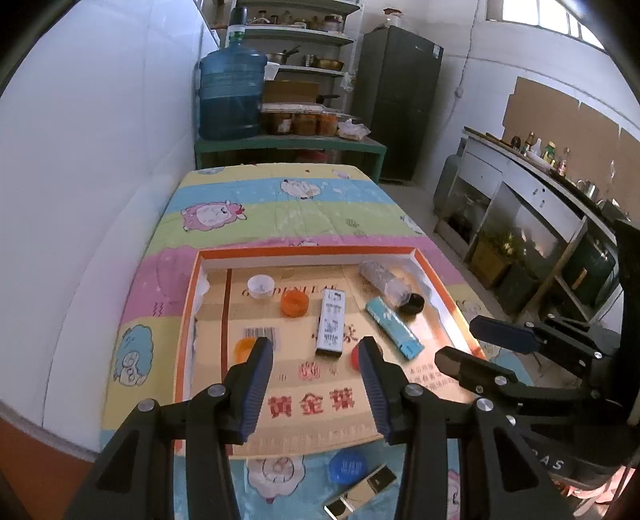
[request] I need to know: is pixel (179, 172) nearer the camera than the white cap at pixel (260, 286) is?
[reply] no
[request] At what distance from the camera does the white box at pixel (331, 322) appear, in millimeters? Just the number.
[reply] 244
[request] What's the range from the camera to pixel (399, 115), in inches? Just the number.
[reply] 64.9
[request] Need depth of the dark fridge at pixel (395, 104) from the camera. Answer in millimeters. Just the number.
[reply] 1569
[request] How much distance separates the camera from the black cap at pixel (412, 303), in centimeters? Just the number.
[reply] 27.8
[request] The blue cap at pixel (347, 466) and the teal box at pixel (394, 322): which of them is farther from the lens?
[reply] teal box
